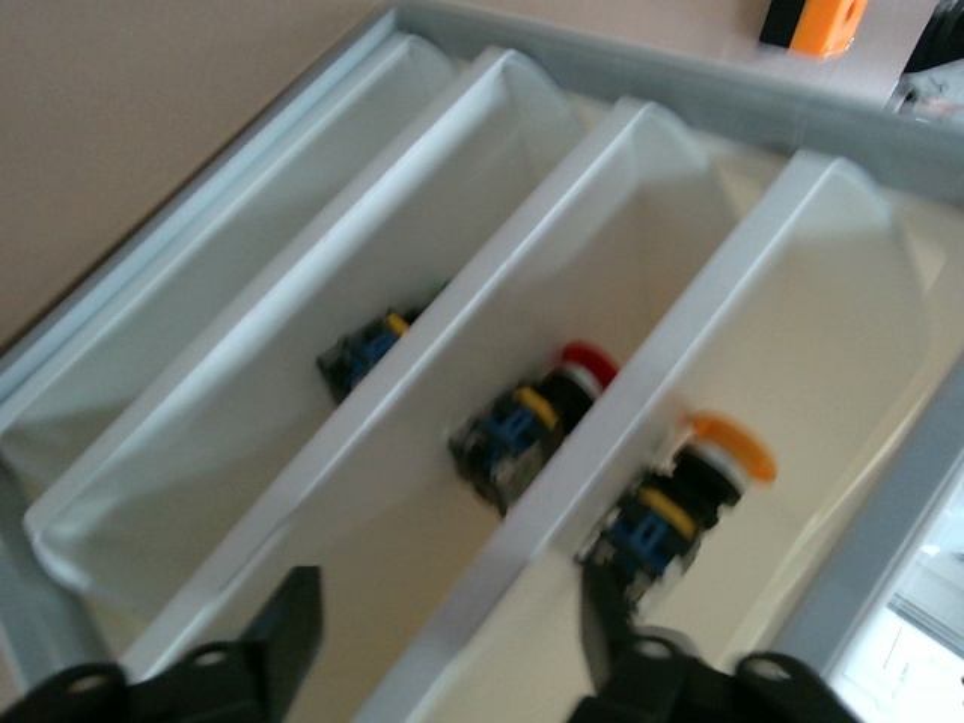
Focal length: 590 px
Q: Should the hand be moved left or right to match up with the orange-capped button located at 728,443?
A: From what I can see, right.
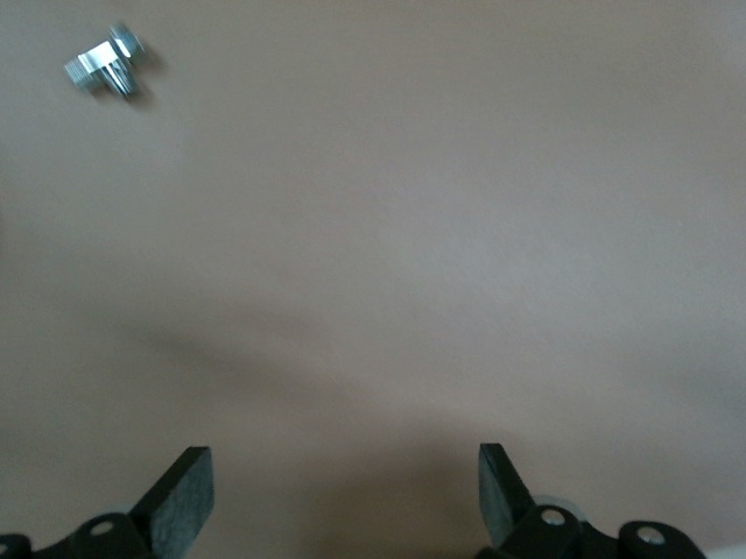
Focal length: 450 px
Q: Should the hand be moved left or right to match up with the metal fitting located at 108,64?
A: From what I can see, left.
